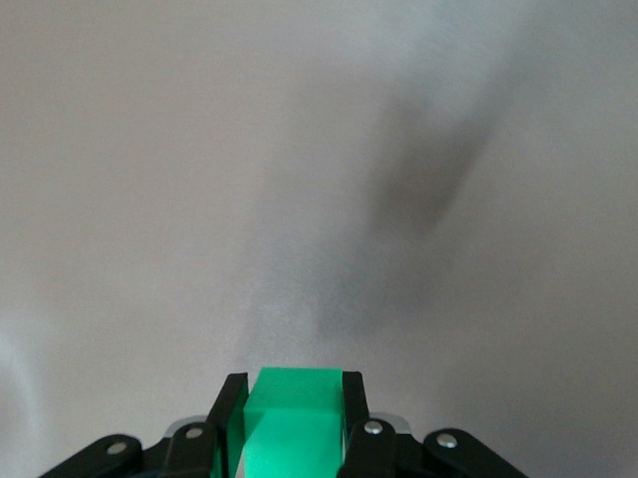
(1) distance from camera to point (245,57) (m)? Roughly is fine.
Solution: 0.23 m
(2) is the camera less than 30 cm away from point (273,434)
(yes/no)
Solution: yes
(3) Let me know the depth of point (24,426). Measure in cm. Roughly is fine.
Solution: 39 cm
